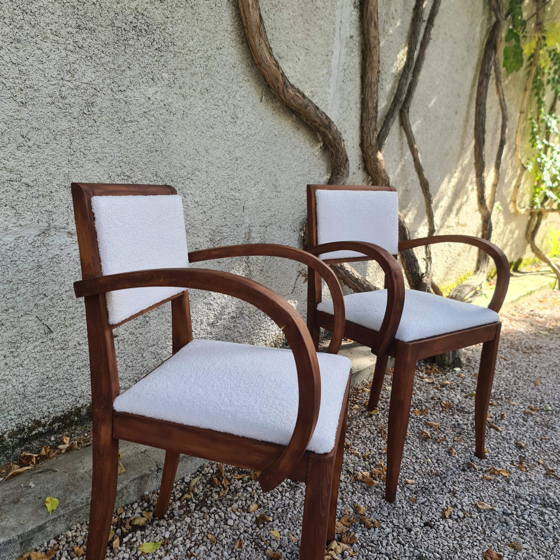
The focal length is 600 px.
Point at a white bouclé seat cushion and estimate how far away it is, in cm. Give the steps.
Pixel: (237, 392)
Endpoints: (120, 395), (343, 397)
Size in the image = sqrt((343 - 120)**2 + (397 - 395)**2) = 223 px
True size ~ 45.6 cm
Distance from the camera = focal length * true size / size in the image = 600 * 45.6 / 223 = 122.7 cm
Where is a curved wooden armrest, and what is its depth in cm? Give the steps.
Pixel: (272, 312)
Endpoints: (159, 268), (317, 414)
Size in the image = sqrt((317 - 159)**2 + (414 - 268)**2) = 215 px
True size ~ 39.8 cm
Distance from the camera = focal length * true size / size in the image = 600 * 39.8 / 215 = 111.1 cm
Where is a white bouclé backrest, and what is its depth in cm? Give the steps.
Pixel: (139, 245)
Endpoints: (132, 314), (144, 196)
Size in the image = sqrt((144 - 132)**2 + (314 - 196)**2) = 119 px
True size ~ 26.2 cm
Distance from the camera = focal length * true size / size in the image = 600 * 26.2 / 119 = 132.1 cm
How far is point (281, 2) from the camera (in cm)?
213.9
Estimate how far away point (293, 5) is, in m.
2.176
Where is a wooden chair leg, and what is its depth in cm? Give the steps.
Pixel: (398, 414)
Endpoints: (389, 501), (406, 344)
Size in the image = sqrt((406 - 389)**2 + (501 - 344)**2) = 158 px
True size ~ 43.4 cm
Distance from the camera = focal length * true size / size in the image = 600 * 43.4 / 158 = 164.8 cm
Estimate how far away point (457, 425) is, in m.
2.125
